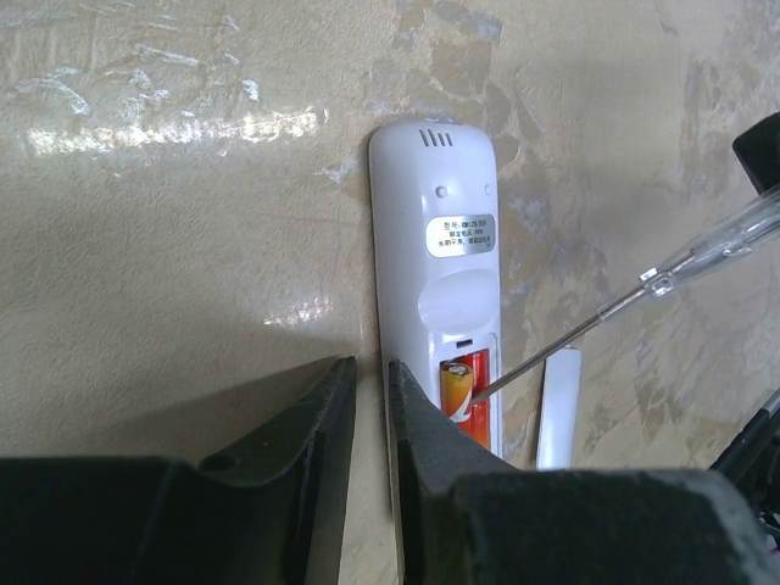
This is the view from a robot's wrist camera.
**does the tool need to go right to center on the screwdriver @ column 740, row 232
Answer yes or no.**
yes

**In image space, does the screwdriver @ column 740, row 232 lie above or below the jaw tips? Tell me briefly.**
The screwdriver @ column 740, row 232 appears above the jaw tips in the photo.

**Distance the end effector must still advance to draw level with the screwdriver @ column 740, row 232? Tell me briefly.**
Estimated 2.2 cm.

